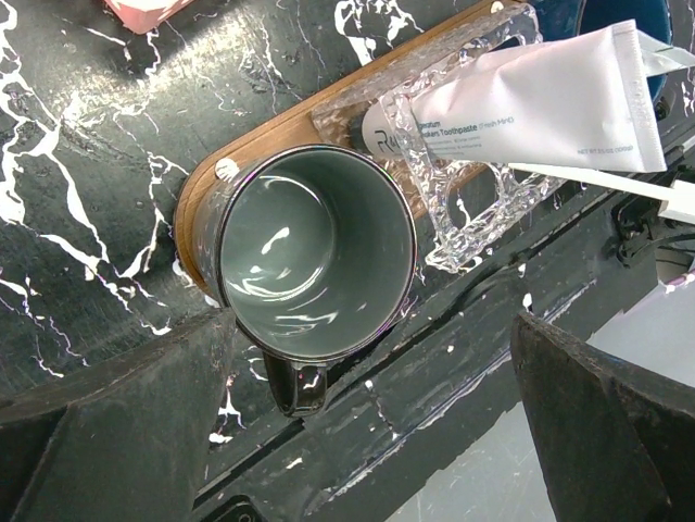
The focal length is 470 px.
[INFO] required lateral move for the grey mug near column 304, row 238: Left.
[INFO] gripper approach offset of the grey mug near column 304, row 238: 10 cm.
